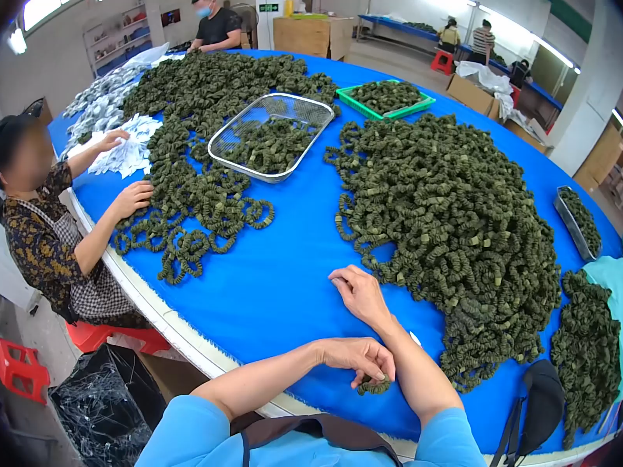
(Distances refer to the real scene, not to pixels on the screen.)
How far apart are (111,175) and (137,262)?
18.70 inches

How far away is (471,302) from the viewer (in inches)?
14.98

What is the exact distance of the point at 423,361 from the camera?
332mm

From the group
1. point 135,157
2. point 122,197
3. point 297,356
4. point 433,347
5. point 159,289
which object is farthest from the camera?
point 135,157

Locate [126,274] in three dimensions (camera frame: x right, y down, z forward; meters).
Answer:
(-0.457, 0.103, 0.454)

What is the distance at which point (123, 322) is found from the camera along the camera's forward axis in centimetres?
66.3

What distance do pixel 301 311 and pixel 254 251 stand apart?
0.533ft

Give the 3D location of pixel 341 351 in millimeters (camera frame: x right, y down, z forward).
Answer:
(47, 185, 342)

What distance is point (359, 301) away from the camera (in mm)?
401

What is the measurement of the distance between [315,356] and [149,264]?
0.42 meters

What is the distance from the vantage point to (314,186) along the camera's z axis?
0.61 metres

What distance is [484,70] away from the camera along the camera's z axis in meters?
2.16

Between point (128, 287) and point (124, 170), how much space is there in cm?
47.7

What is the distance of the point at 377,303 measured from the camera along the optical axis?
396 mm

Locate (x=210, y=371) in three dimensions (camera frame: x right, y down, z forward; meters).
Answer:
(-0.193, 0.263, 0.372)

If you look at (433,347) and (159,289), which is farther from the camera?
(159,289)

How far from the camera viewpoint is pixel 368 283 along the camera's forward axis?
40.5cm

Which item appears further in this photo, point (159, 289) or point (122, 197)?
point (122, 197)

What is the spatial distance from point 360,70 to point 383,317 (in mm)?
1365

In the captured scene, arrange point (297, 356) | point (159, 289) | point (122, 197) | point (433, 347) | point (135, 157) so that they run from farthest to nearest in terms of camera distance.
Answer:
point (135, 157) → point (122, 197) → point (159, 289) → point (433, 347) → point (297, 356)

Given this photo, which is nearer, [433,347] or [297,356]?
[297,356]

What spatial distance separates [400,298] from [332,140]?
513 millimetres

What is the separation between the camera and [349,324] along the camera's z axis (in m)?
0.43
